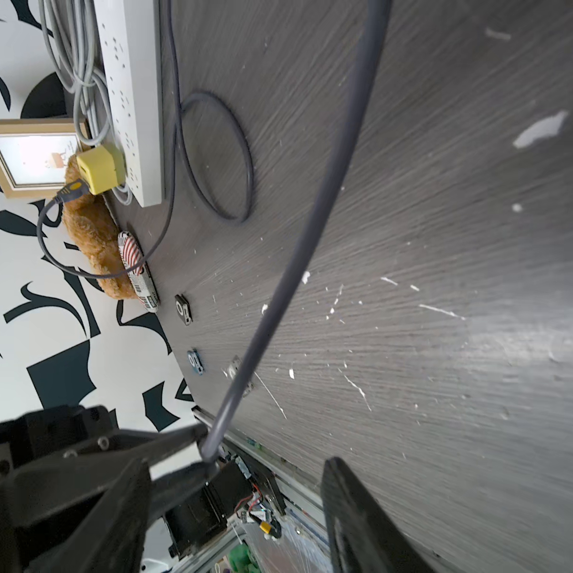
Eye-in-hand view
Query: gripper aperture needed for the yellow adapter at pixel (100, 164)?
Options: 20.2 centimeters | 2.5 centimeters | 5.0 centimeters | 10.1 centimeters
Result: 5.0 centimeters
Query: How far away does the yellow adapter at pixel (100, 164) sit from the point where this was shot?
Options: 36.3 centimeters | 68.1 centimeters
Result: 36.3 centimeters
Query: The yellow adapter at pixel (100, 164) is how far from the white power strip at pixel (129, 18)?
Options: 15.2 centimeters | 7.7 centimeters | 5.4 centimeters | 10.8 centimeters
Result: 15.2 centimeters
